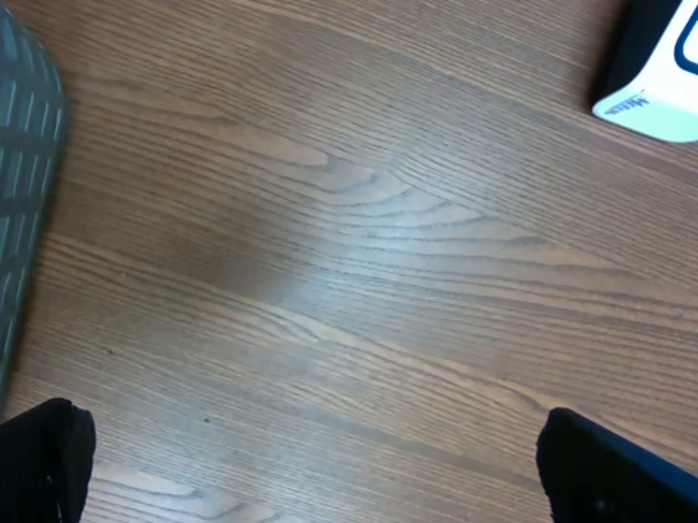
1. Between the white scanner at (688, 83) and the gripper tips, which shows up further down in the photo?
The gripper tips
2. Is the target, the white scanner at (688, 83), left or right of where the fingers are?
Right
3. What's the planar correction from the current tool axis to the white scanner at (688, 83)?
24.9 cm to the right, 4.0 cm up
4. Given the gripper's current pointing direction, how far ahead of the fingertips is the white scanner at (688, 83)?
About 26.1 cm
